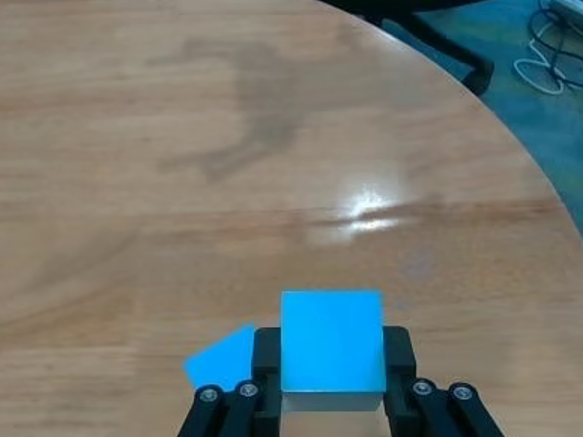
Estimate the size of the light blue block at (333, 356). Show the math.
Actual size ≈ 3.0 cm
Edge pixels: (333, 292), (333, 394)
Size in the image = 394 - 292 = 102 px
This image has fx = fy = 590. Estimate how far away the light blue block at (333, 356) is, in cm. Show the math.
Distance = focal length · actual size / size in the image = 590 · 3.0 / 102 = 17.4 cm
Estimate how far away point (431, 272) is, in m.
0.31
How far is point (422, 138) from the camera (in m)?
0.36
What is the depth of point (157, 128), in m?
0.37
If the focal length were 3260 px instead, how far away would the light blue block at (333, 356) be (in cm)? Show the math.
Distance = focal length · actual size / size in the image = 3260 · 3.0 / 102 = 95.9 cm
